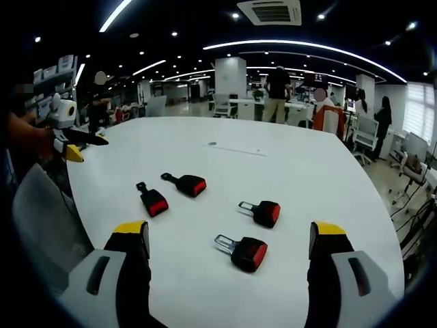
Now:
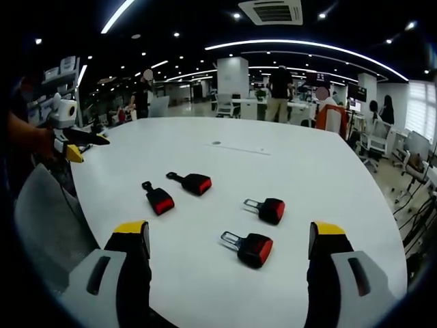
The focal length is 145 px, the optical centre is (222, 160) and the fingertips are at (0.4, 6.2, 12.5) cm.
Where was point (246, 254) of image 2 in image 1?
[240, 258]
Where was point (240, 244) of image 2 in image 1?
[234, 247]
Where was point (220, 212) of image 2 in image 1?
[214, 214]
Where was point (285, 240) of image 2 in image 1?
[280, 243]
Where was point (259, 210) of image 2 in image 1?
[253, 212]
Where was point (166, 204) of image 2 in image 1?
[160, 206]
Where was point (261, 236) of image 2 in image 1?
[256, 240]
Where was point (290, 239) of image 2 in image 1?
[286, 242]
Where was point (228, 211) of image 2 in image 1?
[223, 213]
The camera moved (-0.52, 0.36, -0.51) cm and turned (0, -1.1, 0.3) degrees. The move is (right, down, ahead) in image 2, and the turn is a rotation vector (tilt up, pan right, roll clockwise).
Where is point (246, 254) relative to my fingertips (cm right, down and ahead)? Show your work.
Same point in image 1: (240, 258)
Lens distortion: too large to triangulate
Estimated depth ~ 18.6 cm
Right of the camera ~ 3.6 cm
Down from the camera ~ 14.2 cm
Offset = (right, down, depth) - fingertips = (3.6, 14.2, 18.6) - (0.4, 6.2, 12.5) = (3.2, 8.0, 6.1) cm
Between the fingers? no
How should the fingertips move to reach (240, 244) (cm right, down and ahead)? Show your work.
Same point in image 1: (234, 247)
Lens distortion: too large to triangulate
Estimated depth ~ 21.5 cm
Right of the camera ~ 3.0 cm
Down from the camera ~ 14.1 cm
Offset = (right, down, depth) - fingertips = (3.0, 14.1, 21.5) - (0.4, 6.2, 12.5) = (2.6, 7.9, 9.0) cm
Between the fingers? no
